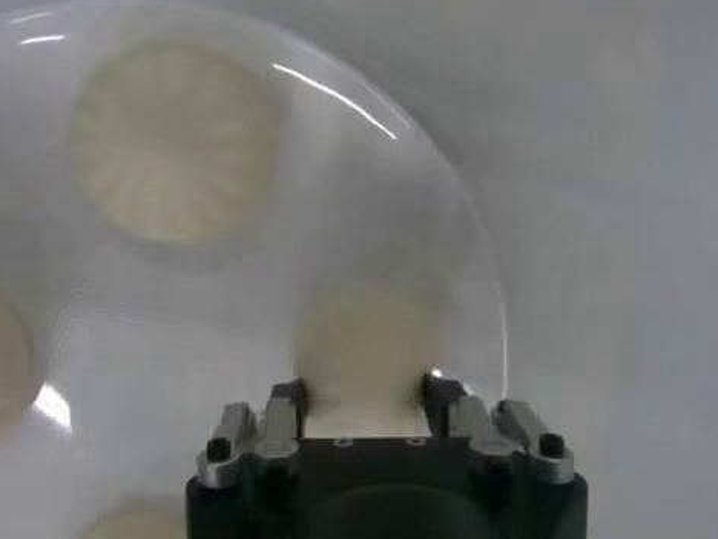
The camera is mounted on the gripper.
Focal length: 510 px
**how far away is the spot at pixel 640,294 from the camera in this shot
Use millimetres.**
297 millimetres

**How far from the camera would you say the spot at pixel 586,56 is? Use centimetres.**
28.4 centimetres

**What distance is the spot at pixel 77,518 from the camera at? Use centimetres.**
21.7 centimetres

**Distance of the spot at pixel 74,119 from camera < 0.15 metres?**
no

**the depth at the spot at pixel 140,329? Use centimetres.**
22.2 centimetres

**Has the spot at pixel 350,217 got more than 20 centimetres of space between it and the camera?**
yes

